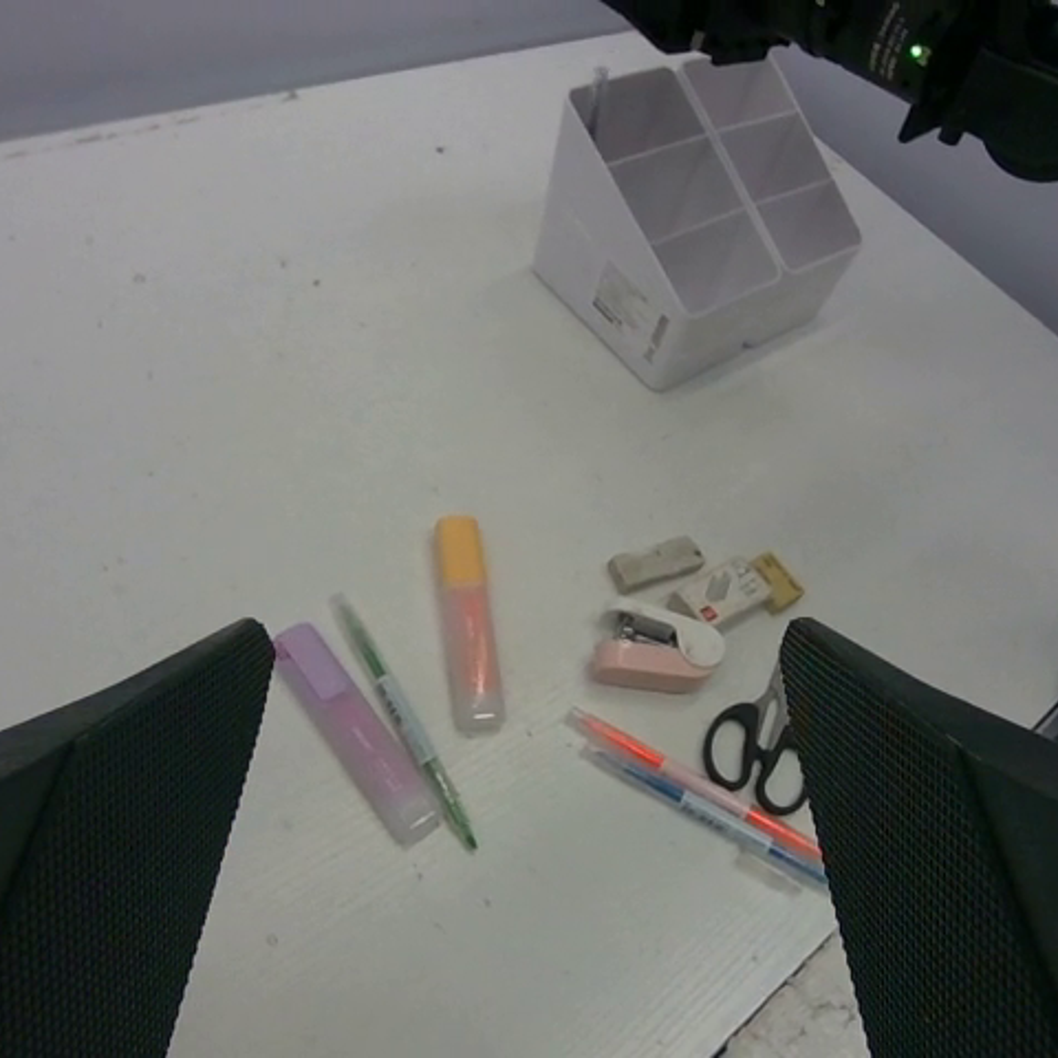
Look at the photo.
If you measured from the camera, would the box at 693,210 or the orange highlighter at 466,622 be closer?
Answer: orange highlighter
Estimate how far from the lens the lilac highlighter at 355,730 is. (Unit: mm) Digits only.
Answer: 396
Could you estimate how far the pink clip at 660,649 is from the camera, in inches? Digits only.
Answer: 17.5
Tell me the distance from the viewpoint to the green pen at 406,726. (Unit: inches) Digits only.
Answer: 16.0
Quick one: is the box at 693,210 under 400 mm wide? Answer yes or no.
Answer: Yes
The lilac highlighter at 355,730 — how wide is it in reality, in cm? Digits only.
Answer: 2.5
